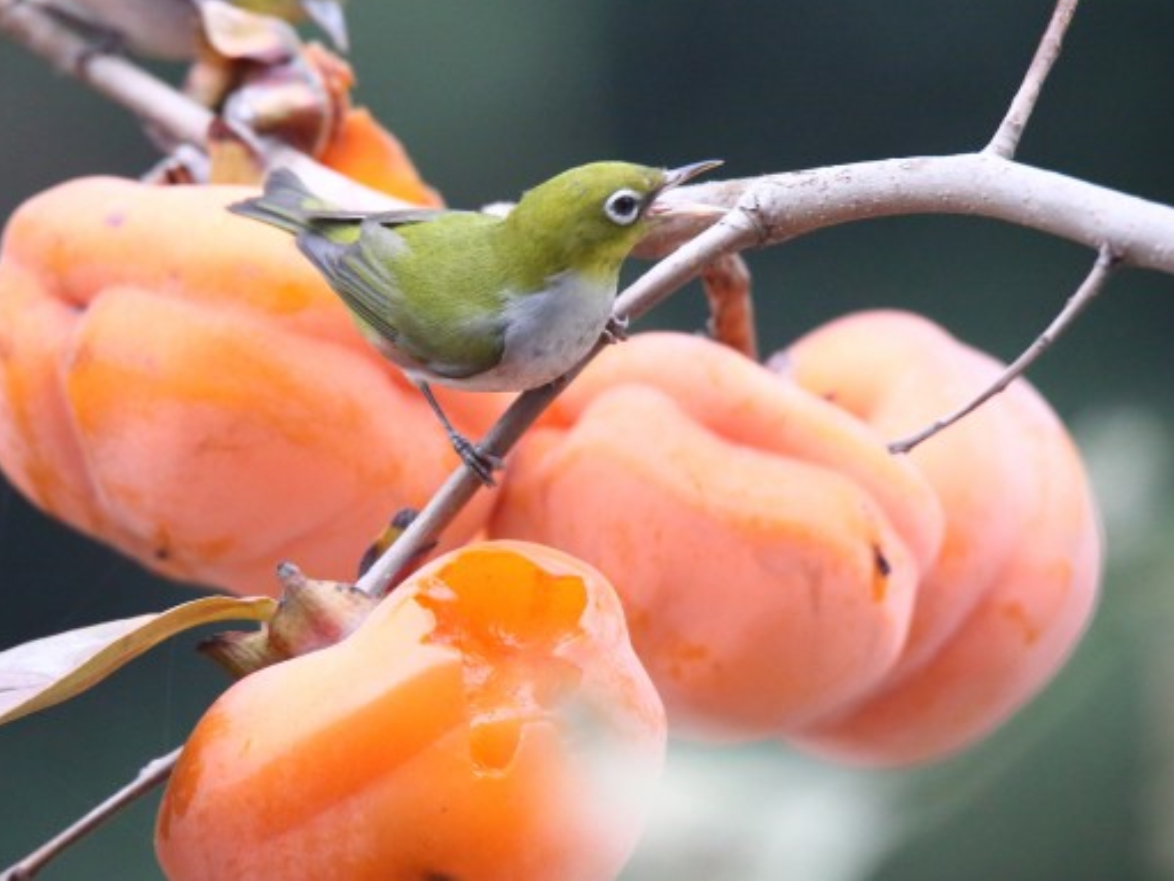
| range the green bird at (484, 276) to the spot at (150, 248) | 7.6 centimetres |
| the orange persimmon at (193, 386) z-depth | 64.6 centimetres |
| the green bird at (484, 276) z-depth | 69.8 centimetres |
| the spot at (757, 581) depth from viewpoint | 63.8 centimetres |
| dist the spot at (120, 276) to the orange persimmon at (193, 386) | 3.4 centimetres |
